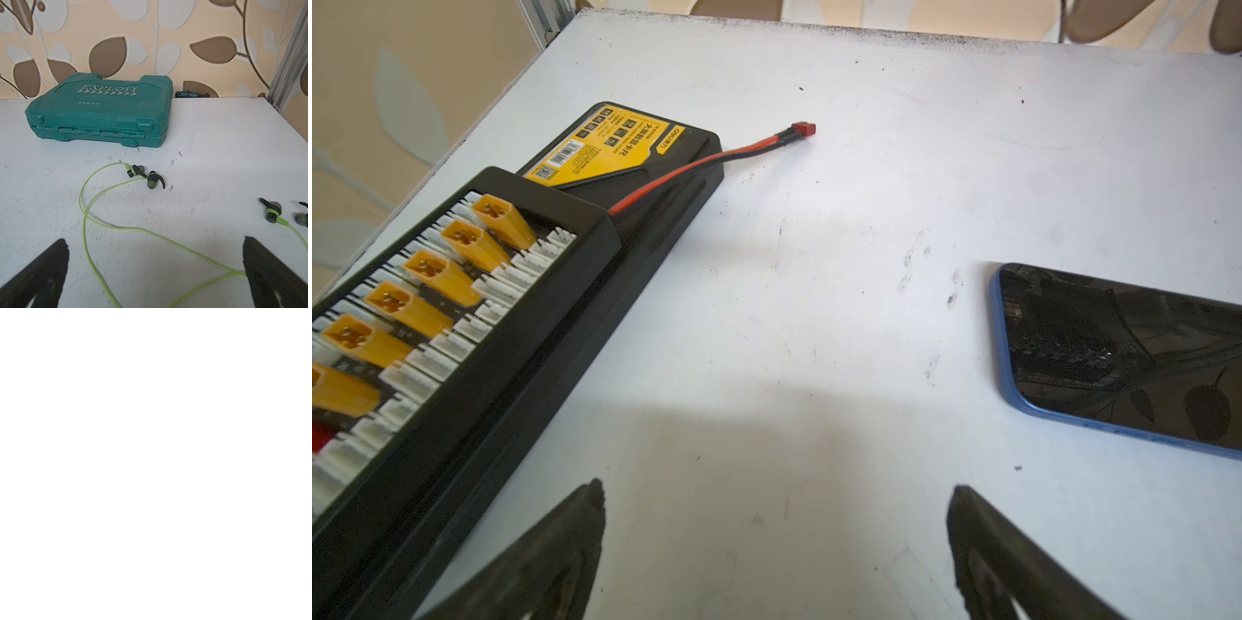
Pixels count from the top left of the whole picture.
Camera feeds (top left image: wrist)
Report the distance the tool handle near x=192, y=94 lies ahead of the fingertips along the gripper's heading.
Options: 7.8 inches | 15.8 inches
15.8 inches

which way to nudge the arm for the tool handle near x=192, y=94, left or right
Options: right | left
right

